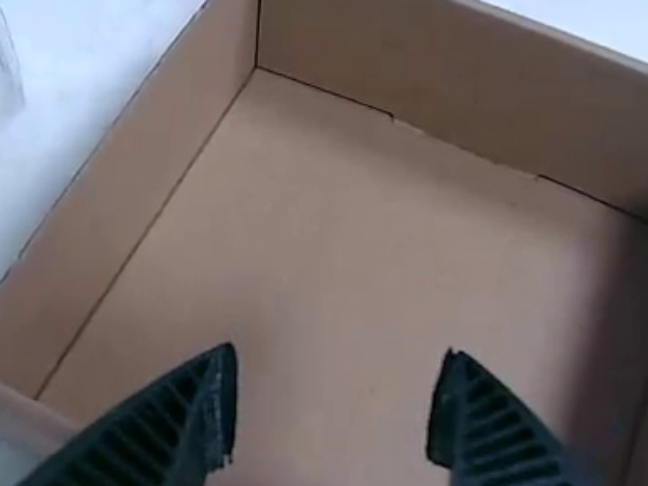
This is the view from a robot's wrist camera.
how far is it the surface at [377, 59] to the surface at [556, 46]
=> 5.6 centimetres.
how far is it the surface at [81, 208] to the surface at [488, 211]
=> 13.3 centimetres.
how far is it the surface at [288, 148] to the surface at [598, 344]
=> 11.7 centimetres.
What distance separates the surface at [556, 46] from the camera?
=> 21.8 centimetres.
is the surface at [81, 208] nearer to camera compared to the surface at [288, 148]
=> Yes.
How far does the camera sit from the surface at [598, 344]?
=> 23.3 centimetres.
